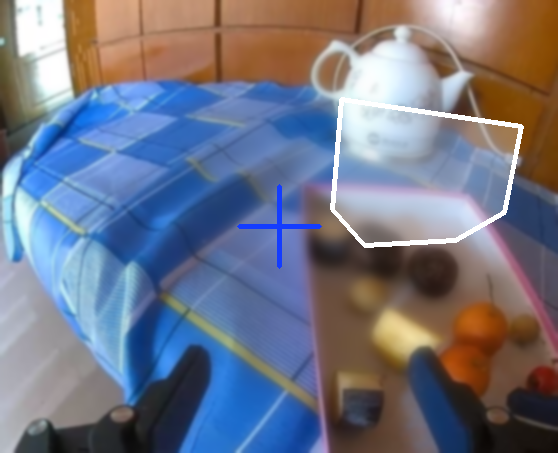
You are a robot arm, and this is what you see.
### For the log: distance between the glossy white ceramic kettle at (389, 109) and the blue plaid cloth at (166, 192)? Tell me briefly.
Straight line: 0.294 meters.

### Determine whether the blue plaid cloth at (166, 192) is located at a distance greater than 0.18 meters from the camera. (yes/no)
Yes

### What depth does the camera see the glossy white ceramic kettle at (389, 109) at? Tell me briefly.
Somewhere near 0.380 meters.

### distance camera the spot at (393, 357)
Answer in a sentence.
It's roughly 0.180 meters from the lens.

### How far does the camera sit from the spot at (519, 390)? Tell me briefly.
0.134 meters, roughly.

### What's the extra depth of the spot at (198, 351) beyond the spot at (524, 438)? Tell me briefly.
About 0.054 meters.

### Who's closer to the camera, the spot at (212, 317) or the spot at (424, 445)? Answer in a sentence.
It's the spot at (424, 445).

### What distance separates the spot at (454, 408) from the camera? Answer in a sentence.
That's 0.067 meters.

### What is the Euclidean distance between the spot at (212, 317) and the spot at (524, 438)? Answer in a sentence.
They're about 0.205 meters apart.

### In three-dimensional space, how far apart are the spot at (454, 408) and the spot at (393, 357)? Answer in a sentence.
I'd say 0.120 meters.

